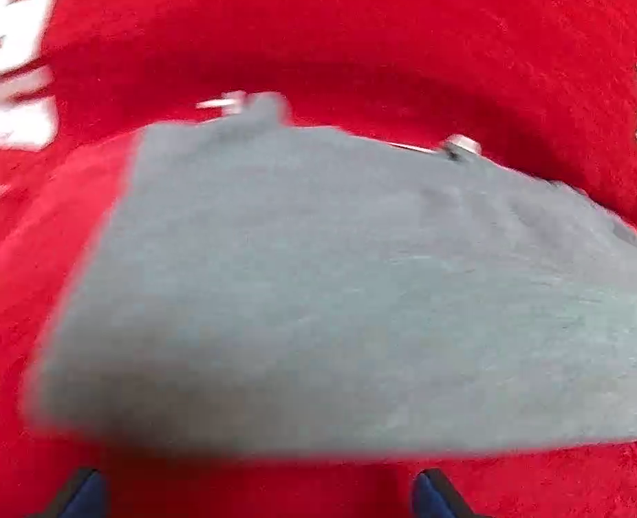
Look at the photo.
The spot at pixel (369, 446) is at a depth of 13.8 cm.
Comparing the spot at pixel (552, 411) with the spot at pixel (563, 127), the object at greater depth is the spot at pixel (563, 127).
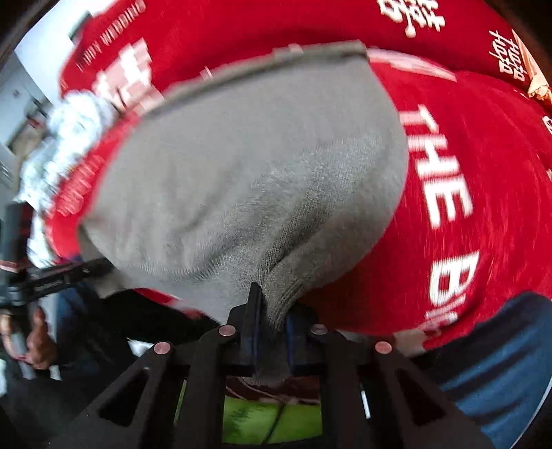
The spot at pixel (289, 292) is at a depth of 10.3 cm.
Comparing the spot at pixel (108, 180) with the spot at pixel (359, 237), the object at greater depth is the spot at pixel (108, 180).
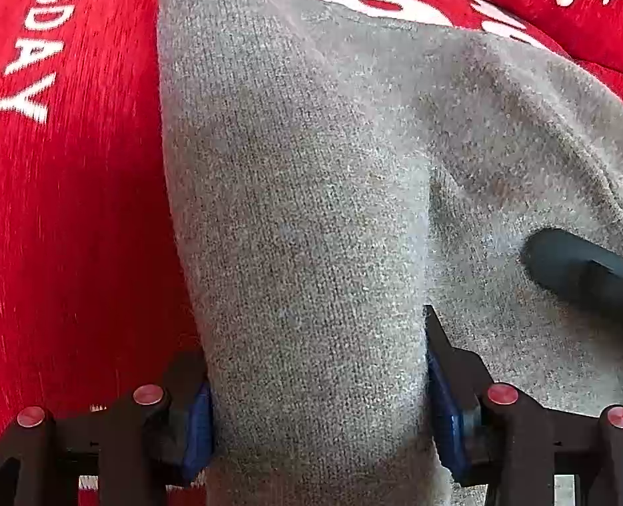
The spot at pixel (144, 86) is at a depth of 18.2 cm.
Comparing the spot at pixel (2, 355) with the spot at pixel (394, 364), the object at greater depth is the spot at pixel (2, 355).
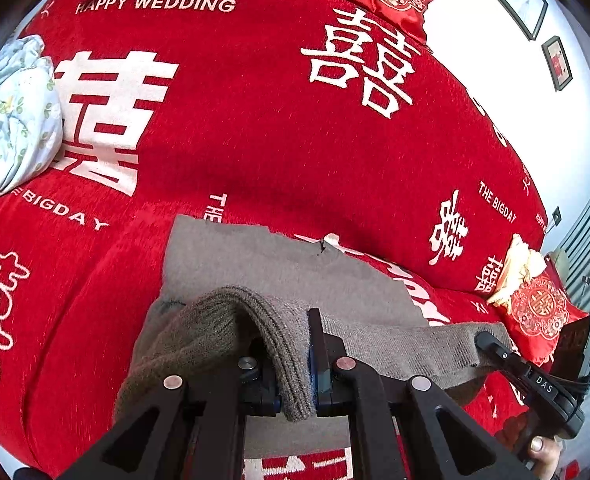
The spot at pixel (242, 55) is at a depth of 34.8 cm.
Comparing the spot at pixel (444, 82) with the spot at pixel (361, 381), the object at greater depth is the spot at pixel (444, 82).
